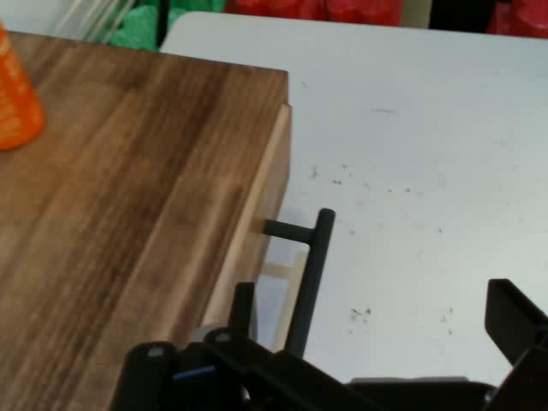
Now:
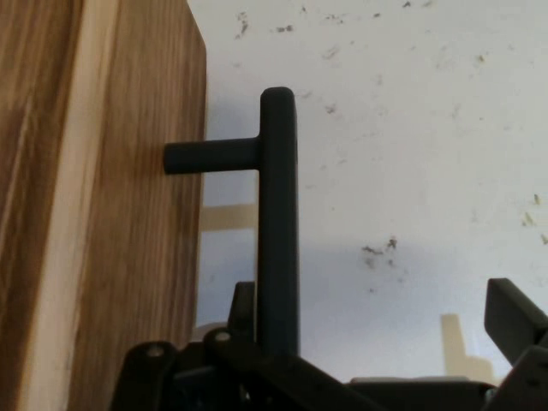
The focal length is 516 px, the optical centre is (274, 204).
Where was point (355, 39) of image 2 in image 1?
[374, 199]
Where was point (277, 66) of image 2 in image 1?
[327, 200]
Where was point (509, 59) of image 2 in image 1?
[454, 235]
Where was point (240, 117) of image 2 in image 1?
[299, 221]
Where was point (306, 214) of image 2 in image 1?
[324, 283]
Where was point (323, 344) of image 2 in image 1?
[317, 353]
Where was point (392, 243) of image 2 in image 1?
[368, 311]
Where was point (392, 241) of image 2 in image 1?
[368, 310]
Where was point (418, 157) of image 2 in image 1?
[393, 270]
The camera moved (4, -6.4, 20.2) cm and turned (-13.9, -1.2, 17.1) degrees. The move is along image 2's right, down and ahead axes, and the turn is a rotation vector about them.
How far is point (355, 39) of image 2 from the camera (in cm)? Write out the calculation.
Same point in image 1: (374, 199)
Lens distortion: small
Without the rotation = (374, 199) rotated by (13.9, 1.2, -17.1) degrees = (364, 40)
Parallax in x = 364 - 355 = 9 px, too small to triangulate
Depth by eye ≈ 30.0 cm
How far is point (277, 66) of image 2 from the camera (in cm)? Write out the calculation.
Same point in image 1: (327, 200)
Lens distortion: small
Without the rotation = (327, 200) rotated by (13.9, 1.2, -17.1) degrees = (317, 56)
Parallax in x = 317 - 277 = 40 px
Pixels from centre = 317 - 274 = 43 px
Depth = (focal length * move right - pixels from centre * move ahead) / parallax = (516 * 4 - 43 * 20.2) / 40 = (2064 - 868.6) / 40 = 1195.4 / 40 = 29.9 cm
